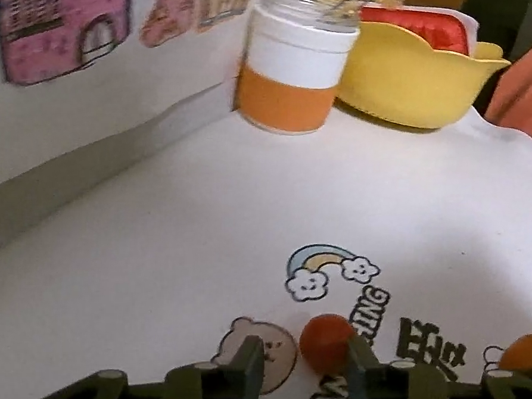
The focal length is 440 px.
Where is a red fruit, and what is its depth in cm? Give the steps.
Position in the image: (326, 340)
Edges: (315, 373), (334, 314)
Apparent size = √((334 - 315)² + (373 - 314)²) = 62 px
True size ≈ 2.5 cm
Distance = focal length · true size / apparent size = 440 · 2.5 / 62 = 17.7 cm
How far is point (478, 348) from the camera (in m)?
0.213
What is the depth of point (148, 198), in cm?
24.3
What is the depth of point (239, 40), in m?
0.322
